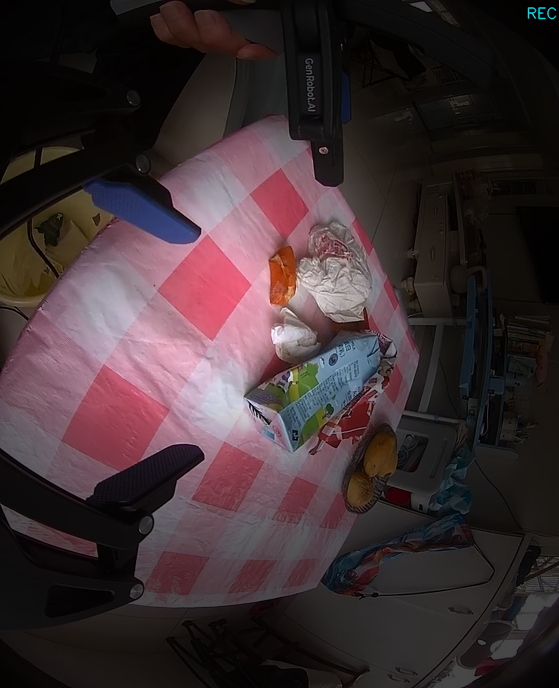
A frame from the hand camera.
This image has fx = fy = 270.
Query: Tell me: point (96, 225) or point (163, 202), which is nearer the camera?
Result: It's point (163, 202).
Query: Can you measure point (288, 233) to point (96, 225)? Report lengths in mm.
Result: The distance is about 359mm.
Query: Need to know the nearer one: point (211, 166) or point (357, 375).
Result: That would be point (211, 166).
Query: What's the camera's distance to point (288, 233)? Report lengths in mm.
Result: Somewhere near 231mm.
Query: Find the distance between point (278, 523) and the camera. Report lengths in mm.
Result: Roughly 246mm.
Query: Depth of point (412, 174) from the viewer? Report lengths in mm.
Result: Point (412, 174) sits about 1871mm away.
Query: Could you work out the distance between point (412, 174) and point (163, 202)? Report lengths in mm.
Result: About 2759mm apart.
